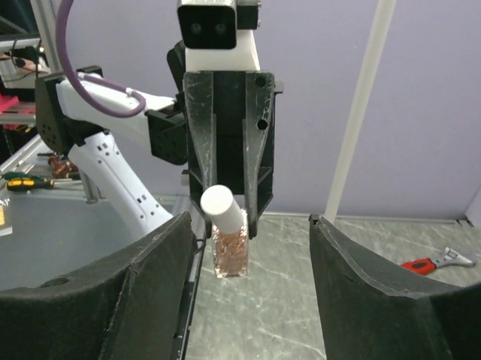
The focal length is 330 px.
**depth check: the red-handled wrench vs the white cylindrical cap at (x=218, y=202), which is farther
Format: JSON**
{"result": "red-handled wrench"}

